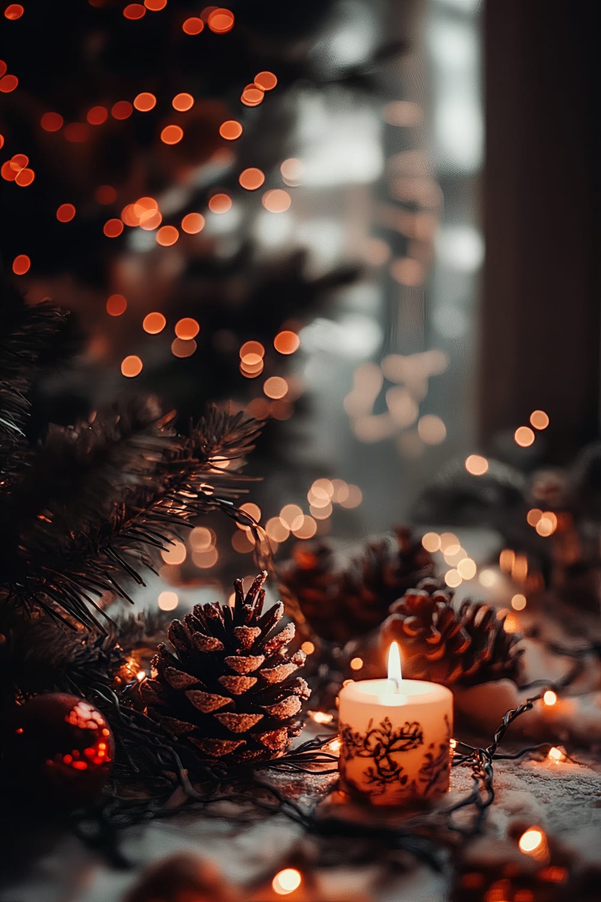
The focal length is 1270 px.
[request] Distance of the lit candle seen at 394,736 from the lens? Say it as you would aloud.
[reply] fifty-three centimetres
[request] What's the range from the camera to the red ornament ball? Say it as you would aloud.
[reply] fifty-three centimetres
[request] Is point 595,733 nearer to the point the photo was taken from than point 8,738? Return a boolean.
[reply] false
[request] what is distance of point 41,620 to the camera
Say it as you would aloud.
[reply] fifty-six centimetres
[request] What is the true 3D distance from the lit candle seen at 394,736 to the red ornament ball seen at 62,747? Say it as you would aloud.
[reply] fourteen centimetres
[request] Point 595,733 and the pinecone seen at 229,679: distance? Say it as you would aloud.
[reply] eighteen centimetres
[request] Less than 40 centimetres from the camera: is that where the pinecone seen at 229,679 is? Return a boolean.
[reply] false
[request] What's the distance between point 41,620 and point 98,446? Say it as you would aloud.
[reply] nine centimetres
